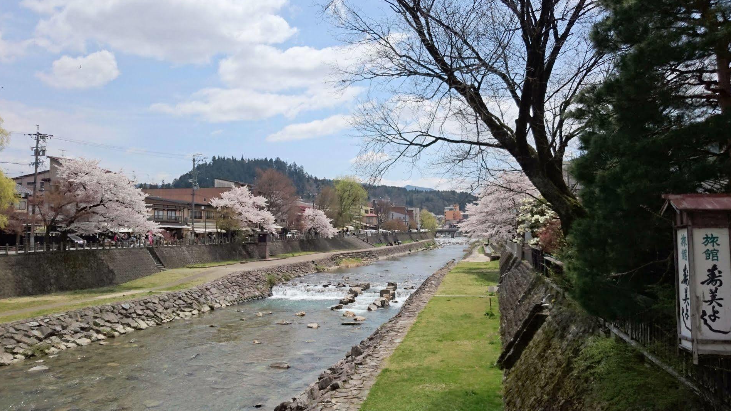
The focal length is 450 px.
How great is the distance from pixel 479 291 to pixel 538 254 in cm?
819

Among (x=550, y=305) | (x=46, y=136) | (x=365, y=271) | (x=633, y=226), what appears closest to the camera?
(x=633, y=226)

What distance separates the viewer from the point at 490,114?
8.03m

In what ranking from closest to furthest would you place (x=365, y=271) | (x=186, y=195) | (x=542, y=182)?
1. (x=542, y=182)
2. (x=365, y=271)
3. (x=186, y=195)

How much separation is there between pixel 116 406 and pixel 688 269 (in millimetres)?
13097

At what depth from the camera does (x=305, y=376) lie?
14.0 m

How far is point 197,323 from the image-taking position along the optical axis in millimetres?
22529

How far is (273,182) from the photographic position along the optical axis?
61732 mm

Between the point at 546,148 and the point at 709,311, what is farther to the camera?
the point at 546,148

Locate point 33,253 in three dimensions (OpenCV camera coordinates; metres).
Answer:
(-17.87, 2.59, 24.42)

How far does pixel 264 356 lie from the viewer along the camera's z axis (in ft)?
53.3

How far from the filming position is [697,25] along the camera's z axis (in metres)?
5.13

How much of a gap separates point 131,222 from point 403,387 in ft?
78.3

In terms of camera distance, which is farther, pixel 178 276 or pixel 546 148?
pixel 178 276

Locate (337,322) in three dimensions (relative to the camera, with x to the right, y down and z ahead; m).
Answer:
(-1.33, 5.60, 21.63)

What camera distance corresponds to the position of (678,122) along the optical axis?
525 centimetres

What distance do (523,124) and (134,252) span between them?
31680 millimetres

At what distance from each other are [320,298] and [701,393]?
26.6 meters

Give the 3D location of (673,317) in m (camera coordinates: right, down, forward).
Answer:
(3.45, 1.26, 5.04)

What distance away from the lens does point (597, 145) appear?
5.68 m

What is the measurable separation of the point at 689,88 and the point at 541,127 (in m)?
2.88

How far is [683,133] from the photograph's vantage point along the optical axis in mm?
4844
